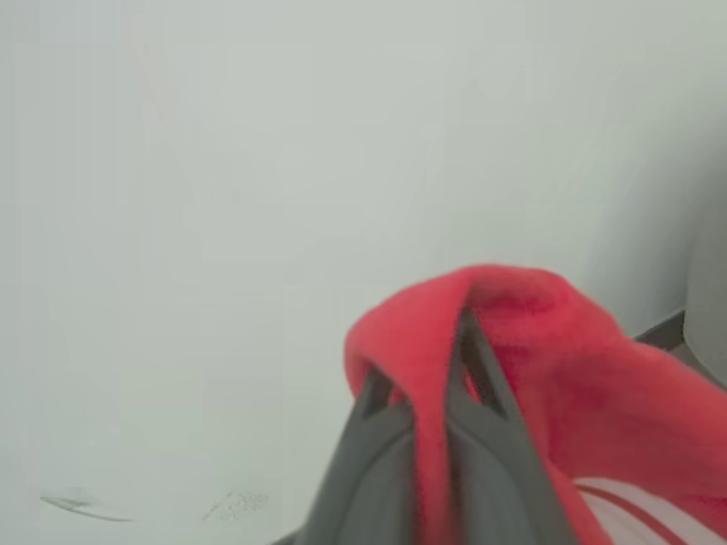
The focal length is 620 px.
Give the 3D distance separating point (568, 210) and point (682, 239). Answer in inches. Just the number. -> 6.5
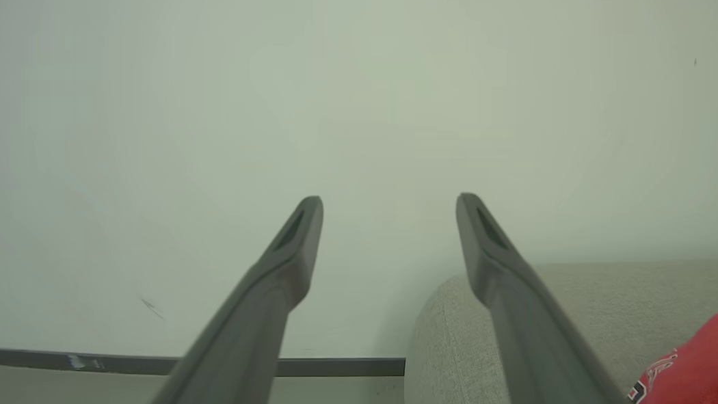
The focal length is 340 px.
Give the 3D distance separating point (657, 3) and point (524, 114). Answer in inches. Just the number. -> 7.2
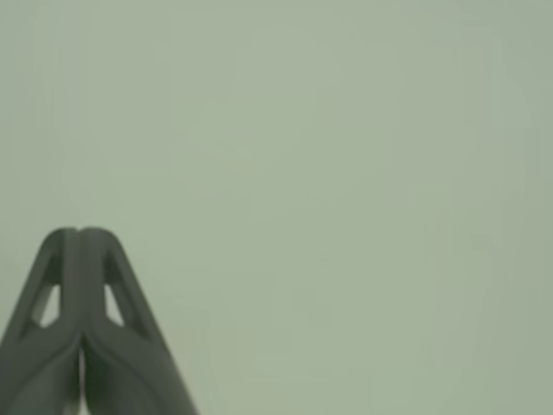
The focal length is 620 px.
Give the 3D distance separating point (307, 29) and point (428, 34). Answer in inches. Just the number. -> 3.7
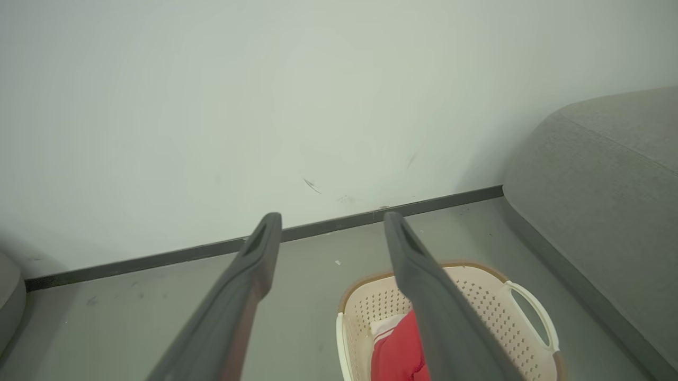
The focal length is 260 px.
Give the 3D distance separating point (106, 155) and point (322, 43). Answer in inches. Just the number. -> 18.8
